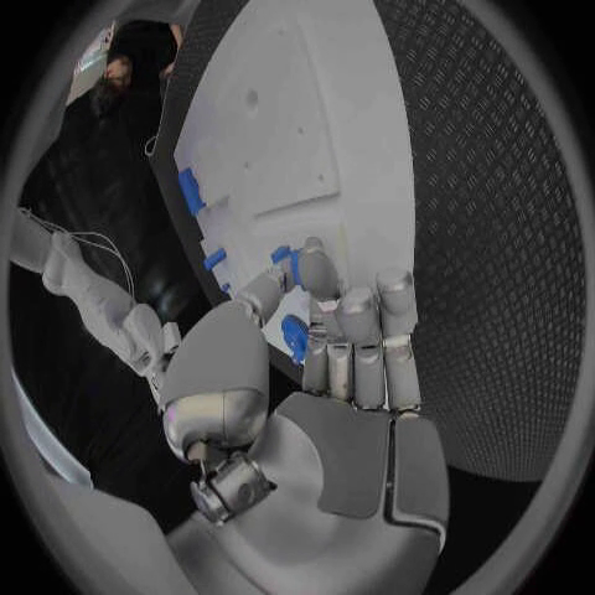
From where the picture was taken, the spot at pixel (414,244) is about 0.099 m away.
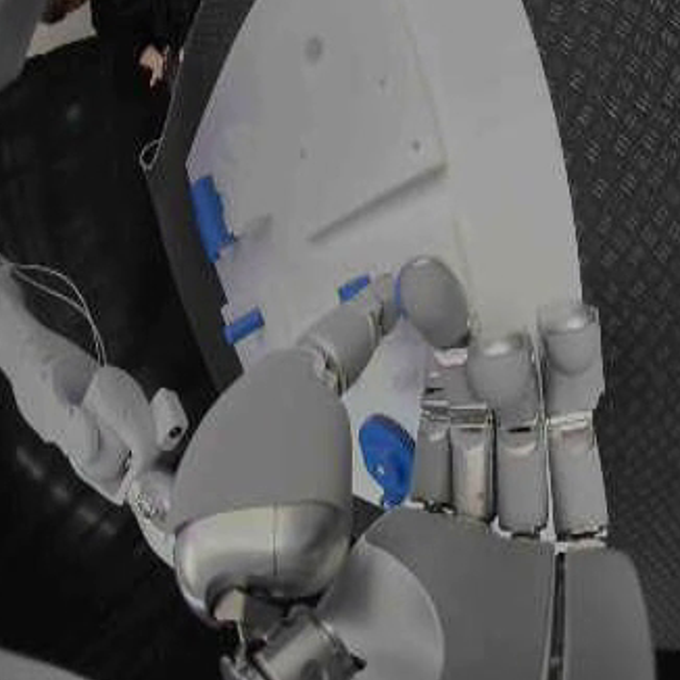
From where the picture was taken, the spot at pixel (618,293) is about 0.078 m away.
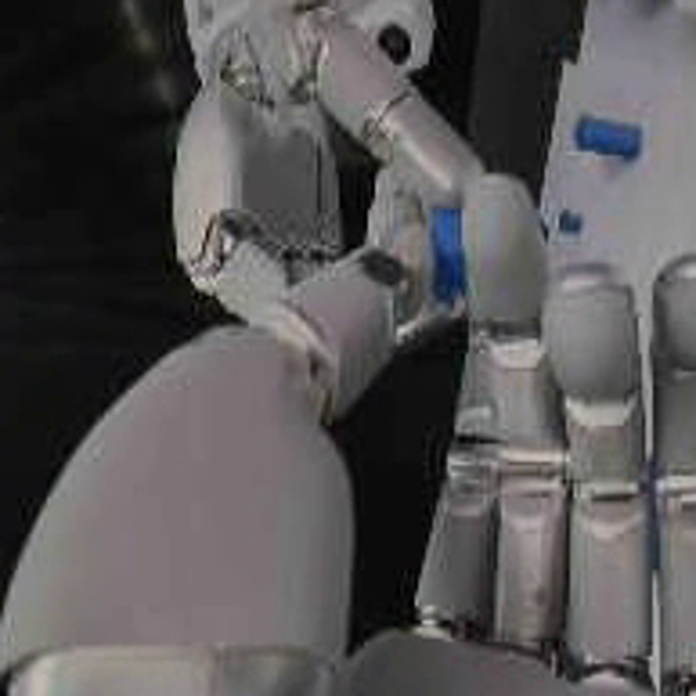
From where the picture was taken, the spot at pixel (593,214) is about 0.295 m away.
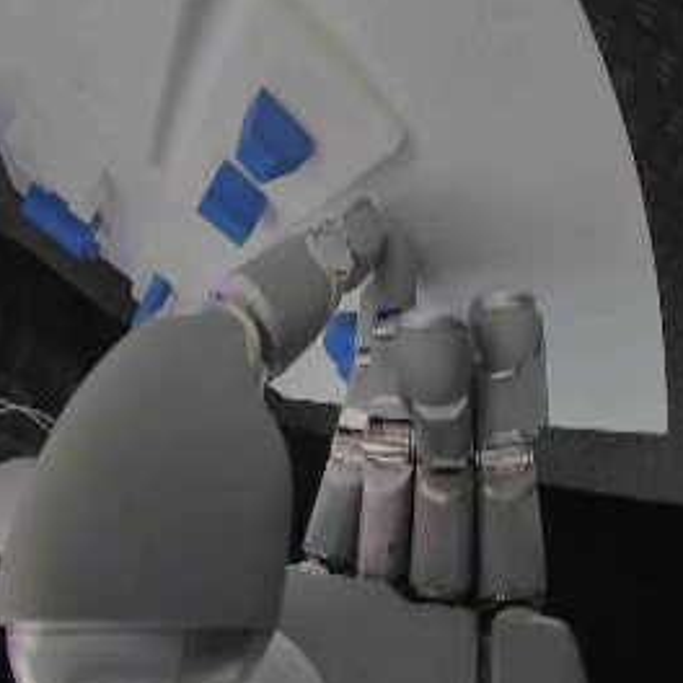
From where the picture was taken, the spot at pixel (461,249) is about 0.124 m away.
